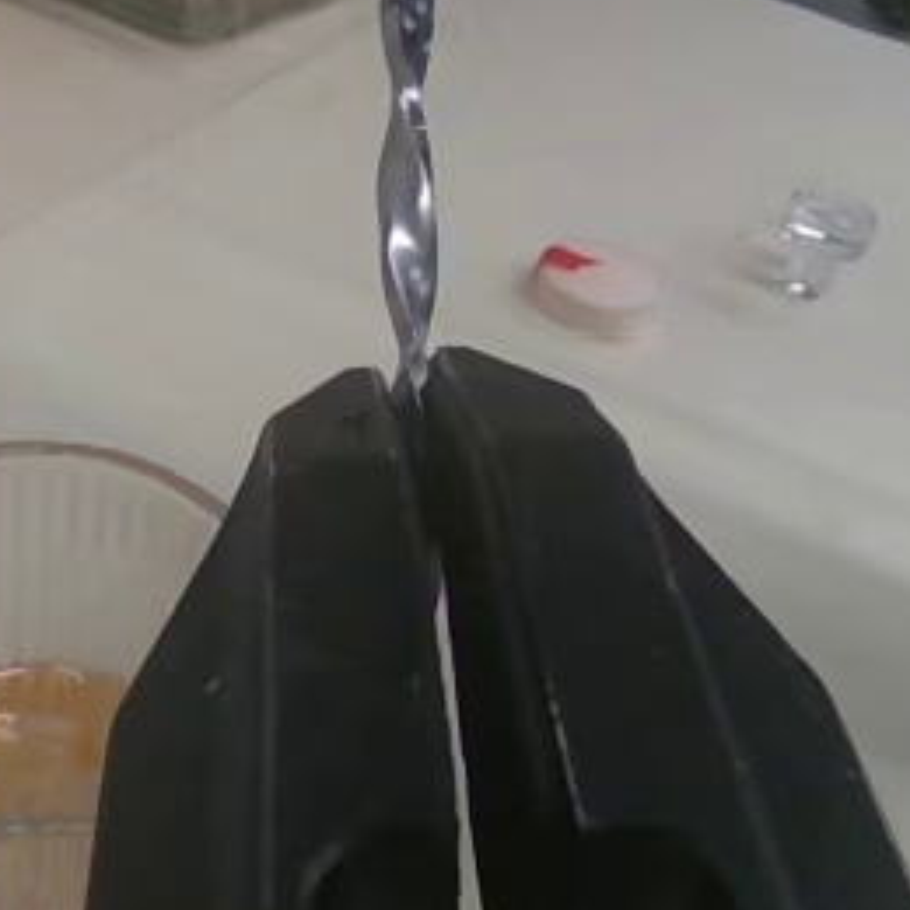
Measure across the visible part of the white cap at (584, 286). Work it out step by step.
Real span ~ 3.7 cm
Edges: (534, 276), (654, 300)
Span in pixels = sqrt((654 - 534)**2 + (300 - 276)**2) = 122 px
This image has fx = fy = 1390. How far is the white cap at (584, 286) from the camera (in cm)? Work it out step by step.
Depth = focal length * real span / span in pixels = 1390 * 3.7 / 122 = 42.2 cm
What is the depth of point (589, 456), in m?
0.077
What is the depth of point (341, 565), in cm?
6.9
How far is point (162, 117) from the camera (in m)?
0.502
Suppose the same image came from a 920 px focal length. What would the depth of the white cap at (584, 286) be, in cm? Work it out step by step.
Depth = focal length * real span / span in pixels = 920 * 3.7 / 122 = 27.9 cm
